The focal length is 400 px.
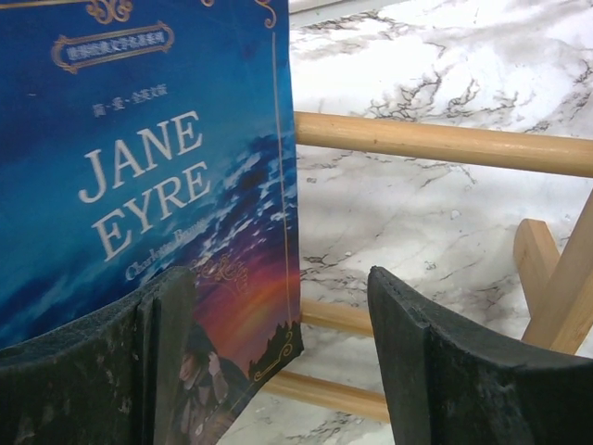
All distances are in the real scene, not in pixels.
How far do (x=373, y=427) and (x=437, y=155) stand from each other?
0.188 m

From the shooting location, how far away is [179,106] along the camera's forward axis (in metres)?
0.128

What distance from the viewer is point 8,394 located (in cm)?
5.4

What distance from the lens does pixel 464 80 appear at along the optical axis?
0.306 metres

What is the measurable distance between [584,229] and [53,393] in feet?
0.664

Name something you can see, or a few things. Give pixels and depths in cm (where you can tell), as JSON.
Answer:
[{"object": "shelf", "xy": [453, 146], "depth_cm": 16.9}, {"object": "blue book", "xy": [82, 186]}]

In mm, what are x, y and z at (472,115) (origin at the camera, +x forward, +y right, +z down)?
(299, 130, -79)

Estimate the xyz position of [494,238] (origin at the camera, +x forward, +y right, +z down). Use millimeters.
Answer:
(276, 136, 11)

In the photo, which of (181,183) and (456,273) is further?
(456,273)

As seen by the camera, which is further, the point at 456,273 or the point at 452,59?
the point at 452,59

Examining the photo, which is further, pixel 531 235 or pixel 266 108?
pixel 531 235

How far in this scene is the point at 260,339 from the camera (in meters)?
0.213

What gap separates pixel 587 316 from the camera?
0.175m

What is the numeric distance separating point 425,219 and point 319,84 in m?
0.138

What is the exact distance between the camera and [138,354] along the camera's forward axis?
0.098 metres

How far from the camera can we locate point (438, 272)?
0.278 meters

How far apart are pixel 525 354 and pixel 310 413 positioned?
9.18 inches

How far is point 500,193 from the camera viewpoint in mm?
283
